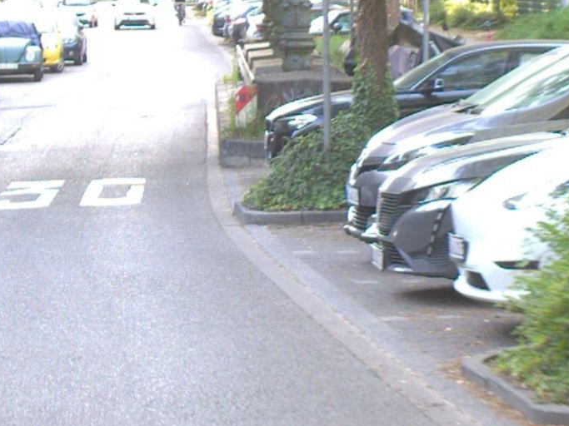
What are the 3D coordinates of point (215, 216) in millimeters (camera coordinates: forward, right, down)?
(24905, -599, 33)

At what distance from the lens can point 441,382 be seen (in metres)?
13.4

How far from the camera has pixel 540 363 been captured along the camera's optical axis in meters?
12.5

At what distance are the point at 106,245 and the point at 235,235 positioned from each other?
1.10 metres

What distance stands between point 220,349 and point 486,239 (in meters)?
1.51

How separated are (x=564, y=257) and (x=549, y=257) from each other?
0.31 ft

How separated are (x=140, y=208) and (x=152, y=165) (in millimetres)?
6229

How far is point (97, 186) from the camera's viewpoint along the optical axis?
97.2 ft

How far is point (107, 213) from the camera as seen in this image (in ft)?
85.7

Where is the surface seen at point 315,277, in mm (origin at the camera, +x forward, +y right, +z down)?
(19032, 204, 423)

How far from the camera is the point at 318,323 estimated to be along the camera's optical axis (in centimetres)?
1622

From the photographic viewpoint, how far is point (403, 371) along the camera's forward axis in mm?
13858

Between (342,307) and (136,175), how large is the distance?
14.4m

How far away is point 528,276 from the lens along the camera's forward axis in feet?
47.2

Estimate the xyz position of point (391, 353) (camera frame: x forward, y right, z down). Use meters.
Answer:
(14.62, 0.54, 0.71)

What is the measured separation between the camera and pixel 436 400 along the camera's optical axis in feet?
42.4

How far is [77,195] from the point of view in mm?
28382
